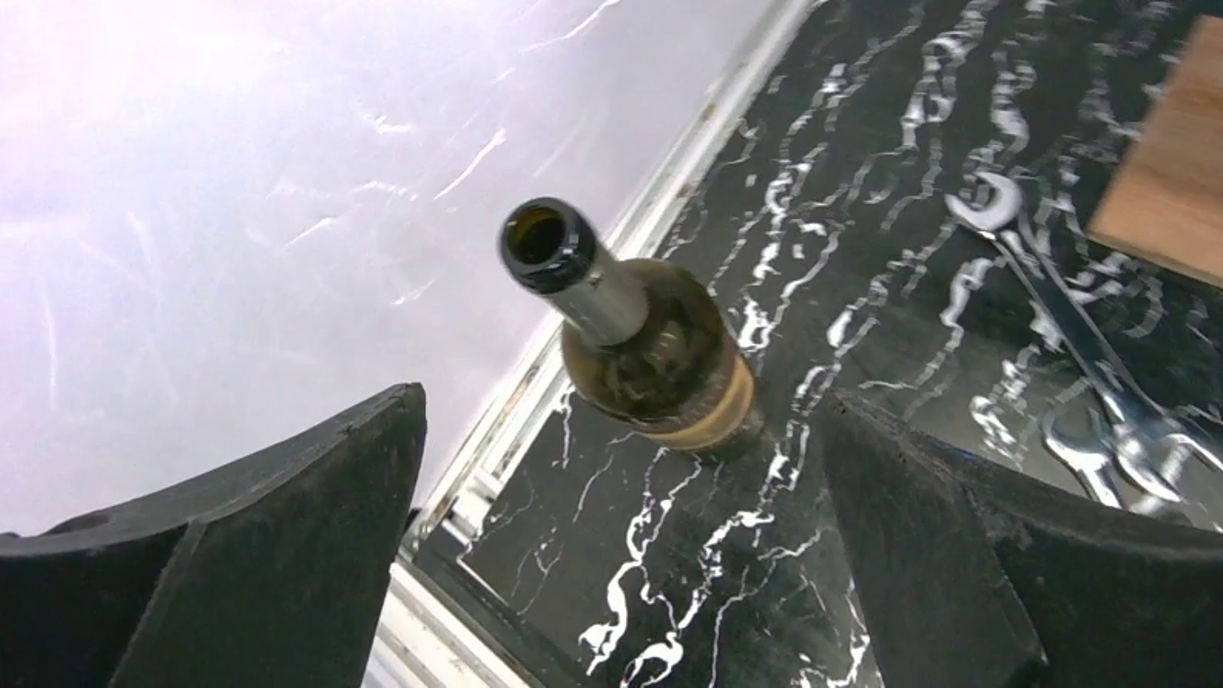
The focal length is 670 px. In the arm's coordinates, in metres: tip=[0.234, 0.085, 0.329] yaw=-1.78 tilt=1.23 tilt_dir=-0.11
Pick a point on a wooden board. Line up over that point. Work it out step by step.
Wooden board: at (1197, 209)
Spot straight below the gripper: (759, 507)
Offset right in the picture ≈ 0.276 m
Offset up in the picture ≈ 0.166 m
Picture right, in the arm's axes = (cos(yaw), sin(yaw)) = (cos(-1.78), sin(-1.78)) = (-0.208, -0.978)
Picture up, in the arm's axes = (-sin(yaw), cos(yaw)) = (0.978, -0.208)
Move = offset right * picture right + offset up * picture up = 0.276 * (-0.208, -0.978) + 0.166 * (0.978, -0.208) = (0.105, -0.304) m
Target = tip + move = (0.234, 0.085) + (0.105, -0.304) = (0.339, -0.219) m
Distance to move = sqrt(0.105^2 + (-0.304)^2) = 0.322 m
Already lined up (within 0.02 m)? 0.322 >= 0.02, so no
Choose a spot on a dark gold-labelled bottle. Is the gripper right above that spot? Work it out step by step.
Dark gold-labelled bottle: at (657, 367)
Spot straight below the gripper: (759, 507)
Offset right in the picture ≈ -0.019 m
Offset up in the picture ≈ 0.042 m
Picture right, in the arm's axes = (cos(yaw), sin(yaw)) = (cos(-1.78), sin(-1.78)) = (-0.208, -0.978)
Picture up, in the arm's axes = (-sin(yaw), cos(yaw)) = (0.978, -0.208)
Move = offset right * picture right + offset up * picture up = -0.019 * (-0.208, -0.978) + 0.042 * (0.978, -0.208) = (0.045, 0.010) m
Target = tip + move = (0.234, 0.085) + (0.045, 0.010) = (0.279, 0.095) m
Distance to move = sqrt(0.045^2 + 0.010^2) = 0.046 m
Lined up (within 0.02 m)? 0.046 >= 0.02, so no
